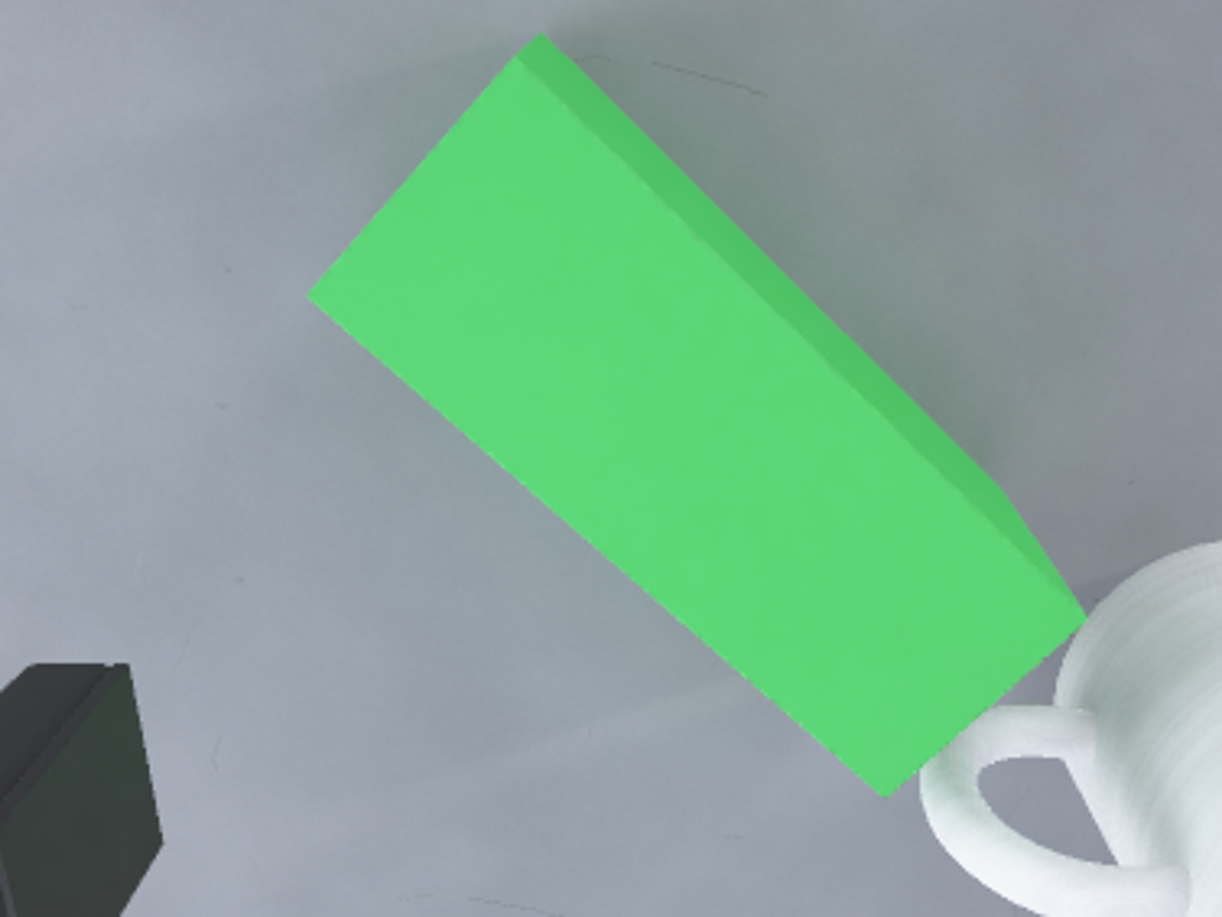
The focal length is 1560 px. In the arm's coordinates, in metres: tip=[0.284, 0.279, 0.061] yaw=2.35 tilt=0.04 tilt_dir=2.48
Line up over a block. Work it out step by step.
Block: pixel (700, 421)
Spot straight below the gripper: (692, 459)
Offset right in the image ≈ 0.001 m
Offset up in the image ≈ 0.006 m
Image right, in the arm's axes = (cos(yaw), sin(yaw)) = (cos(2.35), sin(2.35)) = (-0.703, 0.711)
Image up, in the arm's axes = (-sin(yaw), cos(yaw)) = (-0.711, -0.703)
Move = offset right × image right + offset up × image up = 0.001 × (-0.703, 0.711) + 0.006 × (-0.711, -0.703) = (-0.005, -0.004) m
Goal = tip + move = (0.284, 0.279) + (-0.005, -0.004) = (0.279, 0.275) m
Distance to move = √((-0.005)² + (-0.004)²) = 0.006 m
Lined up to begin with (within 0.02 m)? 0.006 < 0.02, so yes
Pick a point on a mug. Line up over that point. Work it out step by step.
Mug: pixel (1207, 814)
Spot straight below the gripper: (692, 459)
Offset right in the image ≈ 0.080 m
Offset up in the image ≈ -0.057 m
Image right, in the arm's axes = (cos(yaw), sin(yaw)) = (cos(2.35), sin(2.35)) = (-0.703, 0.711)
Image up, in the arm's axes = (-sin(yaw), cos(yaw)) = (-0.711, -0.703)
Move = offset right × image right + offset up × image up = 0.080 × (-0.703, 0.711) + (-0.057) × (-0.711, -0.703) = (-0.016, 0.097) m
Goal = tip + move = (0.284, 0.279) + (-0.016, 0.097) = (0.268, 0.376) m
Distance to move = √((-0.016)² + 0.097²) = 0.098 m
Lined up to begin with (within 0.02 m)? 0.098 ≥ 0.02, so no
